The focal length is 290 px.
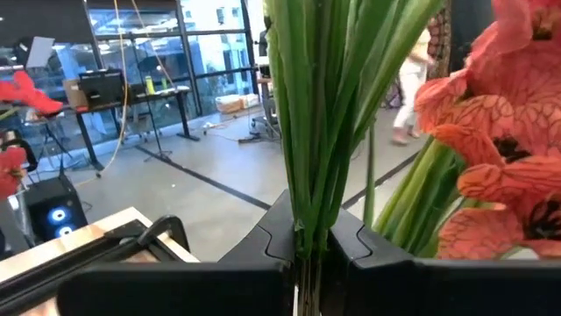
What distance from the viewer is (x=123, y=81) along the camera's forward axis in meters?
3.350

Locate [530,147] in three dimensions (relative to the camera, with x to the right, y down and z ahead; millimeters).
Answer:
(64, -2, 71)

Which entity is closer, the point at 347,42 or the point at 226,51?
the point at 347,42

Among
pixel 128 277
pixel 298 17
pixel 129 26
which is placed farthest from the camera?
pixel 129 26

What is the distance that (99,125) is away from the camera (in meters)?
3.737

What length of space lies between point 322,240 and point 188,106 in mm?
4940

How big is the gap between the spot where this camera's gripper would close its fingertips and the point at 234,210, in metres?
2.215

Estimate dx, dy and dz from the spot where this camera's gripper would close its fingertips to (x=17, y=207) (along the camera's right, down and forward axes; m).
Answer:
(-1.296, 0.242, 1.273)

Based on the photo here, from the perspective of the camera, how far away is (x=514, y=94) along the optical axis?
0.072m

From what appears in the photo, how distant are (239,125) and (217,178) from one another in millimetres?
1863

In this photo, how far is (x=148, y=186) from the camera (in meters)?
2.869

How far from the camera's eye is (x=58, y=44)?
3.679 metres

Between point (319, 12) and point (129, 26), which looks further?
point (129, 26)

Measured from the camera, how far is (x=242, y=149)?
3674 mm

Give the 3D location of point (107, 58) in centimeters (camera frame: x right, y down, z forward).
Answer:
(-239.9, -134.5, 394.6)

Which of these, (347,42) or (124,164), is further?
(124,164)

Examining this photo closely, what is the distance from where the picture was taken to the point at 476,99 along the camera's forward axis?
0.250 ft

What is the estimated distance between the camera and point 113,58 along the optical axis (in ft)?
13.092

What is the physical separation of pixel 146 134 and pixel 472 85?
4.484 metres

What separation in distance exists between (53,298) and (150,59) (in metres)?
4.294

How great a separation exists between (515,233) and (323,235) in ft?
0.167

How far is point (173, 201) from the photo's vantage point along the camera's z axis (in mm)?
2499

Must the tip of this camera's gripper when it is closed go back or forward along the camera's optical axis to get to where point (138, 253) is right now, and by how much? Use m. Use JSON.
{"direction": "forward", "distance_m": 0.360}

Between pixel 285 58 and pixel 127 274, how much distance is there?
5.0cm

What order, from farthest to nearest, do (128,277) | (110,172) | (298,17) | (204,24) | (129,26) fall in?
1. (204,24)
2. (129,26)
3. (110,172)
4. (298,17)
5. (128,277)

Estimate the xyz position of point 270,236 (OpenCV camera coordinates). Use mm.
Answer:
(-2, 20, 69)

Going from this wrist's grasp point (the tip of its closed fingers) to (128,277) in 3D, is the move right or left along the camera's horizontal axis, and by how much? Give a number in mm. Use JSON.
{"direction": "left", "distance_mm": 28}
